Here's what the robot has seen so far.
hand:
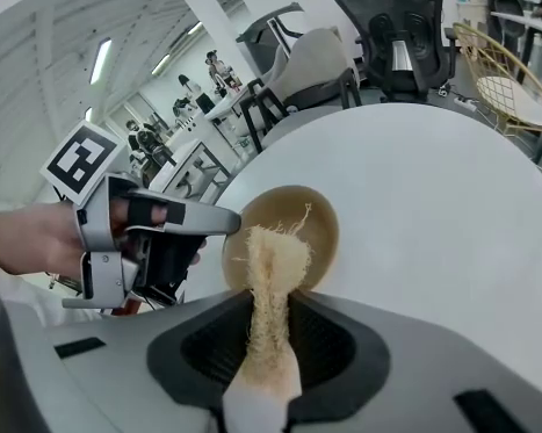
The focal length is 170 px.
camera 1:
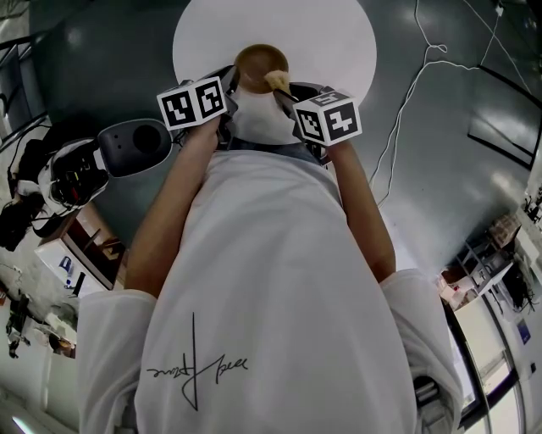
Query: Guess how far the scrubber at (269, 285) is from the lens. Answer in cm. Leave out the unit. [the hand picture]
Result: 10.6
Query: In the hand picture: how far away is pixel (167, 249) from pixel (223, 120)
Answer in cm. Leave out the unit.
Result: 227.7
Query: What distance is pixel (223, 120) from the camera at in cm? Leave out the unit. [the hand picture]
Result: 200.3
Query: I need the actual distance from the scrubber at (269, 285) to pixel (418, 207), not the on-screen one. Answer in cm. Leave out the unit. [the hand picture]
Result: 16.8
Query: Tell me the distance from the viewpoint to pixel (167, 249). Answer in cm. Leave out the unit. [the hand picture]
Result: 17.2
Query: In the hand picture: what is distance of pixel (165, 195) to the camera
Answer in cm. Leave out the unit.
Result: 13.9
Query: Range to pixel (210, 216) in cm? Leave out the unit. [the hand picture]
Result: 16.0
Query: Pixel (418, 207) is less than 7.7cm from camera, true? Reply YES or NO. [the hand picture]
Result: NO
